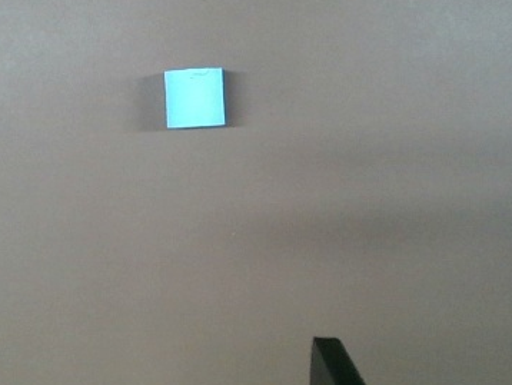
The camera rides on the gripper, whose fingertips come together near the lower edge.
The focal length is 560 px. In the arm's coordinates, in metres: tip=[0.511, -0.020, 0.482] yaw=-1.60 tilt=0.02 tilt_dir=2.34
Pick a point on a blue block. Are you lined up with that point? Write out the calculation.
Blue block: pixel (193, 89)
Where the gripper would land: (179, 171)
Gap right in the image ≈ 0.017 m
Gap up in the image ≈ 0.093 m
Image right, in the arm's axes = (cos(yaw), sin(yaw)) = (cos(-1.60), sin(-1.60)) = (-0.029, -1.000)
Image up, in the arm's axes = (-sin(yaw), cos(yaw)) = (1.000, -0.029)
Move = gap right * image right + gap up * image up = 0.017 * (-0.029, -1.000) + 0.093 * (1.000, -0.029) = (0.093, -0.020) m
New position = tip + move = (0.511, -0.020) + (0.093, -0.020) = (0.604, -0.040) m
Length of the move = sqrt(0.093^2 + (-0.020)^2) = 0.095 m
Lined up (within 0.02 m)? 0.095 >= 0.02, so no
